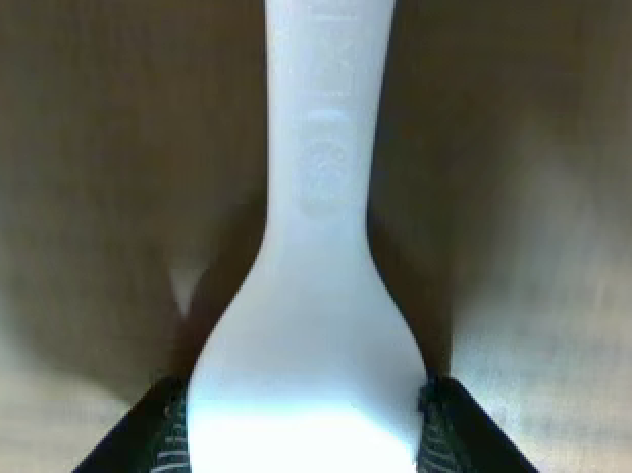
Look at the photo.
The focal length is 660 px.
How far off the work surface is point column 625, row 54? It's 0.0 centimetres up.
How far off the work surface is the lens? The camera is at 7.5 centimetres.
